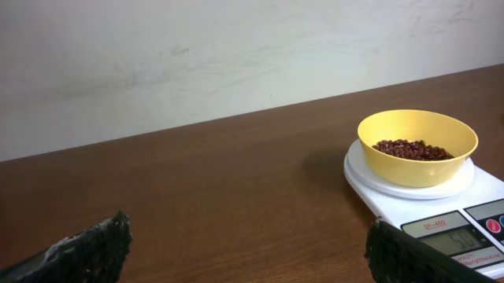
What does the arm have to do, in the gripper's frame, to bring its fingertips to the display? Use centimetres. Answer: Measured from the fingertips in the gripper frame, the display lies 19.5 cm right, 12.4 cm down and 10.7 cm forward.
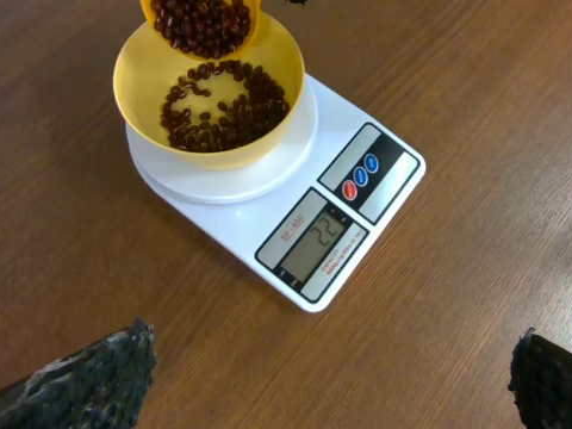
What does the arm have to do, in the gripper's frame, to bring its fingertips to the pale yellow bowl @ (151,66)? Use centimetres. Answer: Measured from the fingertips in the gripper frame, the pale yellow bowl @ (151,66) lies 13.0 cm left, 4.8 cm up and 21.5 cm forward.
